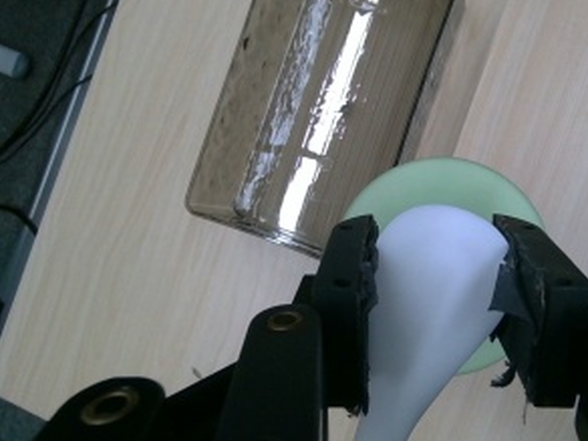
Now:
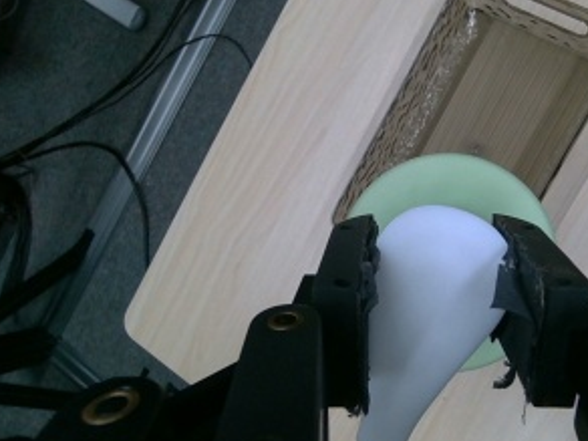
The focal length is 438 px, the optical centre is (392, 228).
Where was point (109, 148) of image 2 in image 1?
[9, 207]
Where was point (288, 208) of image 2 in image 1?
[158, 212]
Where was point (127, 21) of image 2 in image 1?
[9, 70]
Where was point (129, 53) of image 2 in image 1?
[17, 103]
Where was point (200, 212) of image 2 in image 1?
[60, 235]
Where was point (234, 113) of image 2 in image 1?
[83, 119]
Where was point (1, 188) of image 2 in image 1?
out of view
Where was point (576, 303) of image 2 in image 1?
on the gripper
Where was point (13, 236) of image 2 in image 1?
out of view
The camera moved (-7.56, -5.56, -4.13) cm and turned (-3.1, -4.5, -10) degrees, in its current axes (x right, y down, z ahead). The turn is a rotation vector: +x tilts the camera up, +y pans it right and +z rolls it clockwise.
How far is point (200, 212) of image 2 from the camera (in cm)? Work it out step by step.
In image 1: (60, 235)
Lens distortion: small
With the camera's turn undone = (60, 235) rotated by (3.1, 4.5, 10) degrees = (115, 160)
Parallax in x = 115 − 200 = -85 px
Pixels from centre = 115 − 392 = -277 px
Depth = (focal length × move right − pixels from centre × move ahead) / parallax = (438 × (-7.56) − (-277) × (-4.13)) / (-85) = (-3311.28 − 1144.01) / (-85) = -4455.29 / (-85) = 52.4 cm
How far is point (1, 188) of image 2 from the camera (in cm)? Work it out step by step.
In image 1: out of view, so can't triangulate
Depth by eye ≈ 135.3 cm
